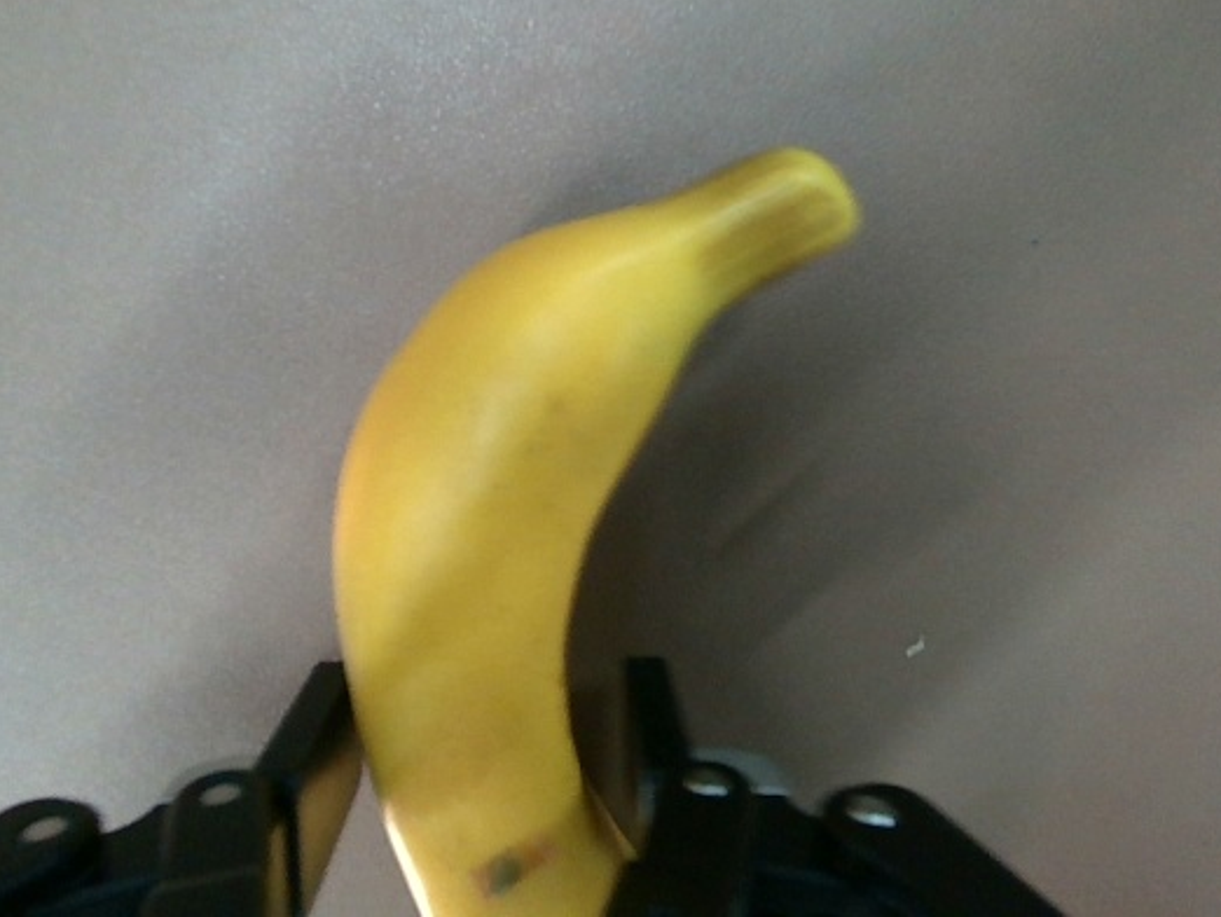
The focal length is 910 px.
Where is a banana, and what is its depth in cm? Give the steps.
Position in the image: (504, 424)
Opposite edges: (406, 871), (649, 205)
Apparent size = √((649 − 406)² + (871 − 205)²) = 709 px
Physical size ≈ 10.3 cm
Depth = focal length × physical size / apparent size = 910 × 10.3 / 709 = 13.2 cm
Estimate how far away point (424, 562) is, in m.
0.123
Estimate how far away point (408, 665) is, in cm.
12.5
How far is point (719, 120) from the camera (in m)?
0.149
